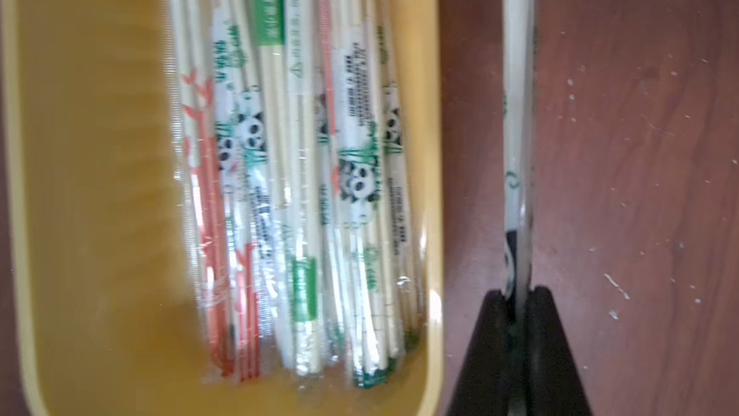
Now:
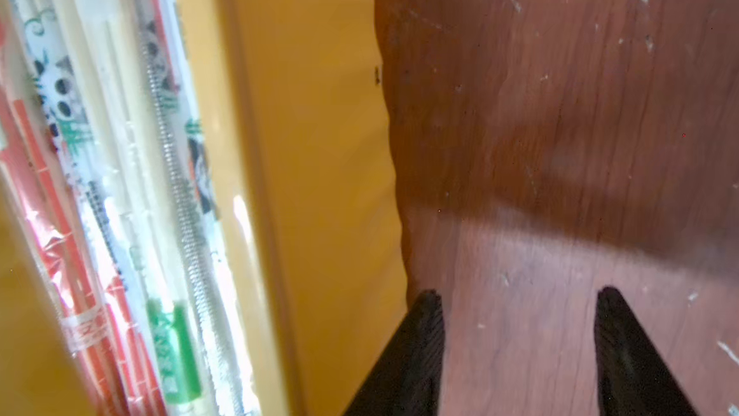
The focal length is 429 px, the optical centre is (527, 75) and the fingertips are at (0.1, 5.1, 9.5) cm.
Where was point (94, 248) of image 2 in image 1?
[236, 234]
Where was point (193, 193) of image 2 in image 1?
[330, 192]
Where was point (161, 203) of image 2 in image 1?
[313, 197]
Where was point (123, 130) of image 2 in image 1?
[296, 154]
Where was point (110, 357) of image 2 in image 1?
[229, 312]
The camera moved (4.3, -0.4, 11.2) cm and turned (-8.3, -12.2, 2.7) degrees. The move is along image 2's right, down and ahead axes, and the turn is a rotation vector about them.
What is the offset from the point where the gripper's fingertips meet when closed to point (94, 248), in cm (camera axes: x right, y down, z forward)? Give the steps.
Match in image 1: (236, 234)
Lens distortion: small
Corrected for the turn = (236, 234) rotated by (8.3, 12.2, -2.7) degrees = (368, 163)
Parallax in x = 368 - 94 = 274 px
Pixels from centre = 368 - 527 = -159 px
Depth = (focal length * move right - pixels from centre * move ahead) / parallax = (429 * 4.3 - (-159) * 11.2) / 274 = (1844.7 - (-1780.8)) / 274 = 3625.5 / 274 = 13.2 cm
Right of the camera ~ -13.4 cm
Down from the camera ~ 5.0 cm
Offset = (right, down, depth) - fingertips = (-13.4, 5.0, 13.2) - (0.1, 5.1, 9.5) = (-13.5, -0.1, 3.7) cm
Between the fingers? no
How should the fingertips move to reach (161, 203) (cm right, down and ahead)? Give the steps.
Match in image 1: (313, 197)
Lens distortion: small
Corrected for the turn = (313, 197) rotated by (8.3, 12.2, -2.7) degrees = (426, 132)
Parallax in x = 426 - 161 = 265 px
Pixels from centre = 426 - 527 = -101 px
Depth = (focal length * move right - pixels from centre * move ahead) / parallax = (429 * 4.3 - (-101) * 11.2) / 265 = (1844.7 - (-1131.2)) / 265 = 2975.9 / 265 = 11.2 cm
Right of the camera ~ -9.6 cm
Down from the camera ~ 3.1 cm
Offset = (right, down, depth) - fingertips = (-9.6, 3.1, 11.2) - (0.1, 5.1, 9.5) = (-9.7, -2.0, 1.7) cm
Between the fingers? no
